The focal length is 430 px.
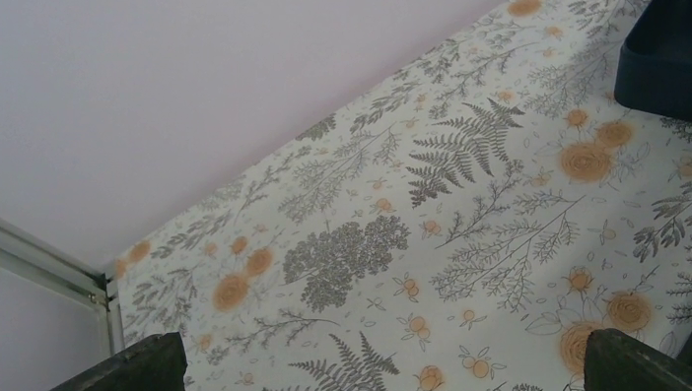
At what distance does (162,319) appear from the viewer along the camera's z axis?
450 mm

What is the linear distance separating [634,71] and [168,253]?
20.24 inches

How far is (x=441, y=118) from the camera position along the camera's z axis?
18.59 inches

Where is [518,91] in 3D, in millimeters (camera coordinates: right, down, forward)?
(188, -114, 455)

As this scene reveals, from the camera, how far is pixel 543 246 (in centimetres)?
34.4

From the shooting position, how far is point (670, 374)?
0.06 m

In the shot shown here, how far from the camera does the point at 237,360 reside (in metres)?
0.39

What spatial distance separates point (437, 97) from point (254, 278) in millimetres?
286

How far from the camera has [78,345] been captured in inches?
18.81

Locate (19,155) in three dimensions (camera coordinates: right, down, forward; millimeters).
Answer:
(-323, -40, 442)

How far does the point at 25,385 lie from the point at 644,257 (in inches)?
20.99

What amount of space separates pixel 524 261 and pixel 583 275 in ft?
0.15

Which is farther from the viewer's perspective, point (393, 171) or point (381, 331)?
point (393, 171)

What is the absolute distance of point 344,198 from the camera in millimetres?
456

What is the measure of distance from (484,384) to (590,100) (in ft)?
0.97

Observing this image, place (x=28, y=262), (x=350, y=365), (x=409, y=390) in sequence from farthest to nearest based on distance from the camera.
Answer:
(x=28, y=262) > (x=350, y=365) > (x=409, y=390)

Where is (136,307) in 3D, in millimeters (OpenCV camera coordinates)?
(-226, 122, 473)

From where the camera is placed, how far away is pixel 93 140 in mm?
465

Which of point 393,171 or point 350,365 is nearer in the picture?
point 350,365

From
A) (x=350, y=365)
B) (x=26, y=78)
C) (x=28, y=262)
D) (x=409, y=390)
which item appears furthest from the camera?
(x=28, y=262)

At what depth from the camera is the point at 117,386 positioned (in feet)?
0.25

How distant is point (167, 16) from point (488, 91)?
34.1cm
